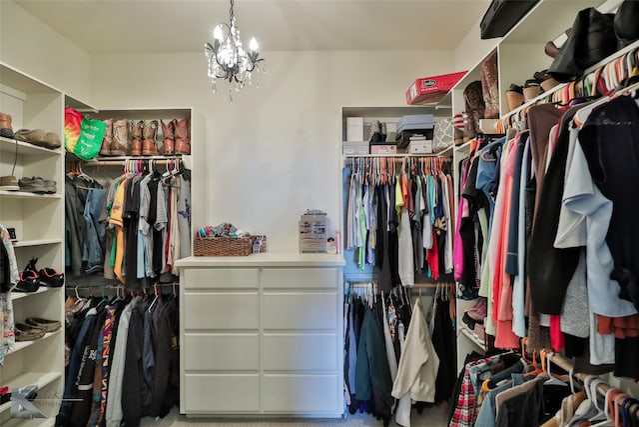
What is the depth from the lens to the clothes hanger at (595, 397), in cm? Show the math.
Opposite edges: (594, 379), (600, 420)
Real size parallel to the image plane: about 13.8 cm
Size in the image = sqrt((600 - 594)^2 + (420 - 379)^2) = 41 px
Focal length: about 310 px
Distance = focal length * real size / size in the image = 310 * 13.8 / 41 = 104.3 cm
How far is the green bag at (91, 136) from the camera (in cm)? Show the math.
Opposite edges: (96, 119), (84, 160)
Real size parallel to the image plane: about 32.2 cm
Size in the image = sqrt((96 - 84)^2 + (160 - 119)^2) = 43 px
Distance = focal length * real size / size in the image = 310 * 32.2 / 43 = 232.1 cm
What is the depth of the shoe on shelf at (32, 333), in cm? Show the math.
Opposite edges: (14, 332), (46, 332)
Real size parallel to the image plane: about 19.5 cm
Size in the image = 46 - 14 = 32 px
Distance = focal length * real size / size in the image = 310 * 19.5 / 32 = 188.9 cm
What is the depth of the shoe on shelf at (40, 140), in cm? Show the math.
Opposite edges: (14, 132), (61, 143)
Real size parallel to the image plane: about 29.9 cm
Size in the image = sqrt((61 - 14)^2 + (143 - 132)^2) = 48 px
Distance = focal length * real size / size in the image = 310 * 29.9 / 48 = 193.1 cm
